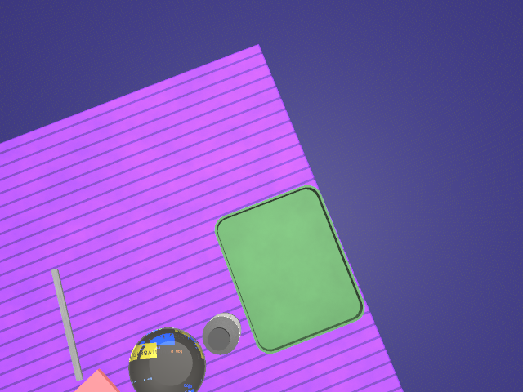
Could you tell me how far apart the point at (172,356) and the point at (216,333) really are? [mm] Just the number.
163
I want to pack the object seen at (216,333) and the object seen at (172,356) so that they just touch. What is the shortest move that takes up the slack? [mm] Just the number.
13
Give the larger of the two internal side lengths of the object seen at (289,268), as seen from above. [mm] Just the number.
220
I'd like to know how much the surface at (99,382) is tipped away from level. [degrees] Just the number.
0
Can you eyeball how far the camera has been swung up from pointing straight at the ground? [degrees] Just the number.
7
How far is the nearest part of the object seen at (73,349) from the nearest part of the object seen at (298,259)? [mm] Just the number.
261
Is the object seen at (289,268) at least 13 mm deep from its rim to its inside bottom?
yes
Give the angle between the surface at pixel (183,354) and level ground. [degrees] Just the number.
0
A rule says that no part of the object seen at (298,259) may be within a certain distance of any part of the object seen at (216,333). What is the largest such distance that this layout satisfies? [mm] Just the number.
13
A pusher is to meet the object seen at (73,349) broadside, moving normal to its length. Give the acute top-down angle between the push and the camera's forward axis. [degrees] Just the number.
75
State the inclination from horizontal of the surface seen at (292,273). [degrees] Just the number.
0
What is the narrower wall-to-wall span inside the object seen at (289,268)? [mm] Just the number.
173
